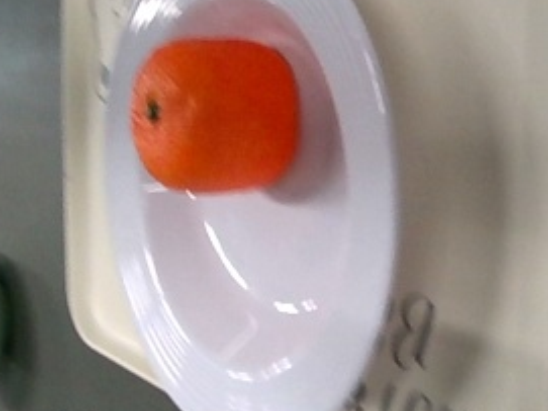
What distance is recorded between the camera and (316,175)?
339 mm

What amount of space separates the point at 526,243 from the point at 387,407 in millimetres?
99

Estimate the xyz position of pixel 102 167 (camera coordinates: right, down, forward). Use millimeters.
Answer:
(-108, -25, 513)

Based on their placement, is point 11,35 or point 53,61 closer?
point 53,61

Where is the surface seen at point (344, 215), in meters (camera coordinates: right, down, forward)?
(0.030, 0.004, 0.326)

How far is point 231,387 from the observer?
363 mm

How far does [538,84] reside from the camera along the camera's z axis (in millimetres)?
243

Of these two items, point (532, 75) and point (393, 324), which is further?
point (393, 324)

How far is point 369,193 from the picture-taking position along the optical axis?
10.42 inches

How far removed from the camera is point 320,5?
0.920 ft

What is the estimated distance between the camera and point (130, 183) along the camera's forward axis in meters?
0.465

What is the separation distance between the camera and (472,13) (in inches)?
10.29

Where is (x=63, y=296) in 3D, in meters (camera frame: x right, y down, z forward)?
(-0.148, 0.064, 0.585)

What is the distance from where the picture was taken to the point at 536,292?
25.0 cm

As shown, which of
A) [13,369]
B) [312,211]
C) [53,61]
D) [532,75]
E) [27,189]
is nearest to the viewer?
[532,75]

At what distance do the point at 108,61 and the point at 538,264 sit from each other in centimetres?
32.9

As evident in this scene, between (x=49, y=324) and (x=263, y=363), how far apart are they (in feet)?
0.989

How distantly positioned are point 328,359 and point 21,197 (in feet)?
1.346

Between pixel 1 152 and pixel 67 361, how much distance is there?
0.630 feet

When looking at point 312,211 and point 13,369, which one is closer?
point 312,211

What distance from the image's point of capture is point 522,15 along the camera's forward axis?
0.245 meters

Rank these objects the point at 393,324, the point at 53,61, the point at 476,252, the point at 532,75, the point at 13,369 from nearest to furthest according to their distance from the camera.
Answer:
1. the point at 532,75
2. the point at 476,252
3. the point at 393,324
4. the point at 53,61
5. the point at 13,369

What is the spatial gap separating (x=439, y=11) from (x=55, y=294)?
0.413 m
